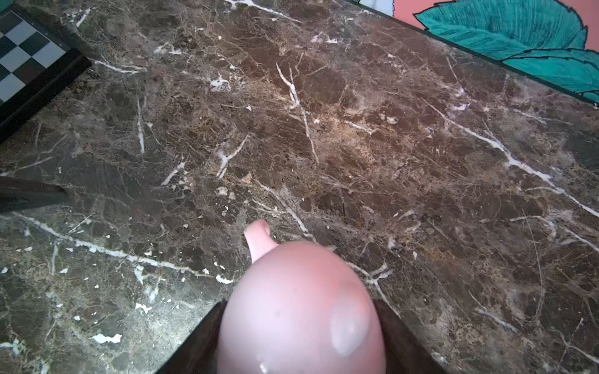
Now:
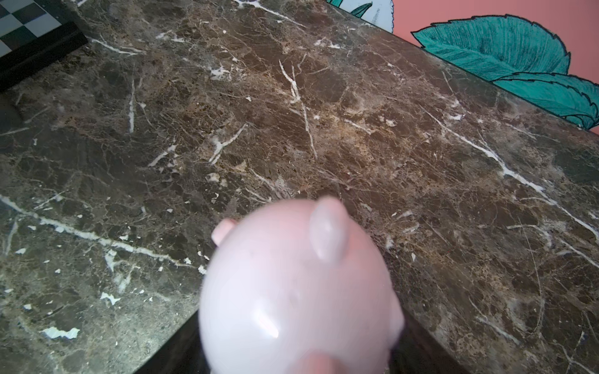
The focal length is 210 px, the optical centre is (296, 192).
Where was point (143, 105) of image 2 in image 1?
[150, 124]
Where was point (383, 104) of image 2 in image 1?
[384, 100]
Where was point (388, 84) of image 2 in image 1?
[389, 78]
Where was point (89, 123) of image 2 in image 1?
[104, 147]
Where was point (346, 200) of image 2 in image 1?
[348, 204]
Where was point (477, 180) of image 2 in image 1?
[480, 173]
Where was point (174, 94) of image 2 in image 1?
[178, 111]
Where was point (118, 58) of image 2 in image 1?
[121, 78]
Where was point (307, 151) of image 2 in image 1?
[309, 157]
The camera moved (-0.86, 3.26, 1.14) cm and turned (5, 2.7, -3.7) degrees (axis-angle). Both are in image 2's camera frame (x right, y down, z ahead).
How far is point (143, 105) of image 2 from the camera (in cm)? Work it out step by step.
In image 1: (150, 124)
Lens distortion: small
With the camera's turn undone = (150, 124) rotated by (-5, -2.7, 3.7) degrees = (143, 132)
Shift in y = 132 - 105 = 27 px
Pixels from centre = 132 - 192 = -60 px
Depth = (focal length * move down - pixels from centre * move ahead) / shift = (210 * 3.26 - (-60) * 1.14) / 27 = (684.6 - (-68.4)) / 27 = 753 / 27 = 27.9 cm
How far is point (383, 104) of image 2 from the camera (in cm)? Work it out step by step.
In image 1: (384, 100)
Lens distortion: small, but non-square pixels can throw off triangulation
Depth ~ 31.8 cm
